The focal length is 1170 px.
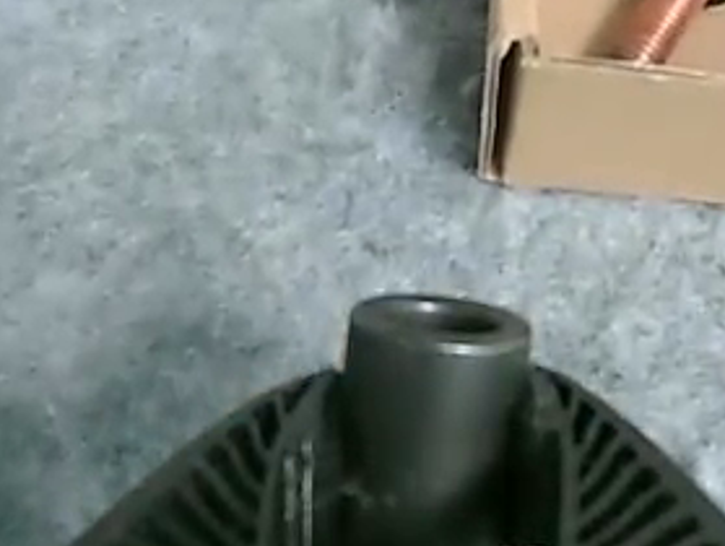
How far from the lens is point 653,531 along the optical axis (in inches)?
3.93

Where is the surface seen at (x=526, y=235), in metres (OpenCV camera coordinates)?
(0.027, -0.006, 0.195)

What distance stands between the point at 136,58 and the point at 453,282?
0.070 metres

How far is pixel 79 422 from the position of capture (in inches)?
7.15

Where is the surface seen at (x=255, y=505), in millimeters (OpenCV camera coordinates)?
(-9, 20, 106)

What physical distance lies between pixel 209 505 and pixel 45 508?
3.11 inches

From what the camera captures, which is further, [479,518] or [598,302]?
[598,302]

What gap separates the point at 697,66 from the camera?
0.208 m

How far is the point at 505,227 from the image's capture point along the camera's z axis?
0.195m

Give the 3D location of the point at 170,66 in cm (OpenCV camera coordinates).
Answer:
(-3.4, -3.7, 20.9)

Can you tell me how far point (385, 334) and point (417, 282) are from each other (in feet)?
0.242

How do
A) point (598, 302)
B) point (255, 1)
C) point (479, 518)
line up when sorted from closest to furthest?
point (479, 518), point (598, 302), point (255, 1)

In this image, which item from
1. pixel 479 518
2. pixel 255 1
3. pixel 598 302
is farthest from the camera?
pixel 255 1

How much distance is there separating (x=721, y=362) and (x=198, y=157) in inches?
3.66

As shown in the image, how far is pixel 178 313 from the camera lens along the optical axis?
0.189 meters

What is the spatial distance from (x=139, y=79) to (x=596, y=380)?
0.094 m

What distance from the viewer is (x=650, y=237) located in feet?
0.639

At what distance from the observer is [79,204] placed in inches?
7.77

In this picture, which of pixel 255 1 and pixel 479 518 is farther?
pixel 255 1

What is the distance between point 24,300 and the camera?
0.624 feet

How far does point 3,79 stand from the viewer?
207 mm
